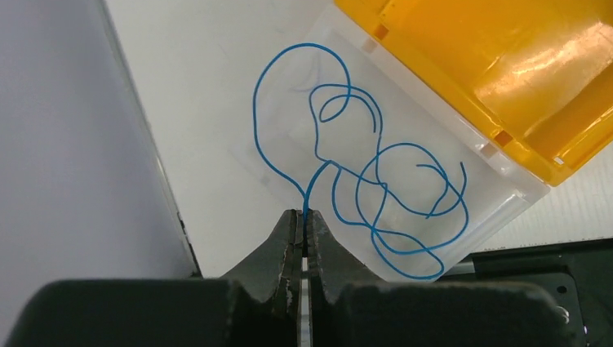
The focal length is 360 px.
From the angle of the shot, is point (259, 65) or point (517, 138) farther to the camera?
point (259, 65)

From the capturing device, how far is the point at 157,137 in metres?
0.387

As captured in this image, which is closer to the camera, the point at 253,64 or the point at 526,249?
the point at 526,249

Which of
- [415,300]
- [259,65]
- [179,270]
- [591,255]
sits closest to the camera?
[415,300]

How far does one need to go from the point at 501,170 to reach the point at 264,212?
0.736 feet

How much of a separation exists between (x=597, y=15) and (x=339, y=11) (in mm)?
164

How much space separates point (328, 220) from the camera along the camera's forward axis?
0.328 m

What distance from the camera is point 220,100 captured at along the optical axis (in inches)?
13.50

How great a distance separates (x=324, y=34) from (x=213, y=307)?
286mm

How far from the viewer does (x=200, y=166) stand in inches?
14.65

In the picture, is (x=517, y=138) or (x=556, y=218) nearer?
(x=517, y=138)

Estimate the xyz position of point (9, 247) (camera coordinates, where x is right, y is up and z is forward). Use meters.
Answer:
(-0.253, -0.063, 0.300)

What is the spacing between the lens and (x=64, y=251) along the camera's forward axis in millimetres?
337

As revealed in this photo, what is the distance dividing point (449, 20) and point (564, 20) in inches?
2.77

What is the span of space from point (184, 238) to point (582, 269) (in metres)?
0.393

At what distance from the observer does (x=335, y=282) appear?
74mm

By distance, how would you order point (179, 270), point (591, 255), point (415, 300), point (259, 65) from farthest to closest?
point (179, 270)
point (259, 65)
point (591, 255)
point (415, 300)

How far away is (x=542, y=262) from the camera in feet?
0.878

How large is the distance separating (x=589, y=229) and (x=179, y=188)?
372 mm

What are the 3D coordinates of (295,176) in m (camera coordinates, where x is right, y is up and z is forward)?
(-0.011, -0.003, 0.331)

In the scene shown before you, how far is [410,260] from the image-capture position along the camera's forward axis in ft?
0.999

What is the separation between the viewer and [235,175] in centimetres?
35.8

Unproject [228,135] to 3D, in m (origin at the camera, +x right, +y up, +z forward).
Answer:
(-0.076, 0.037, 0.350)
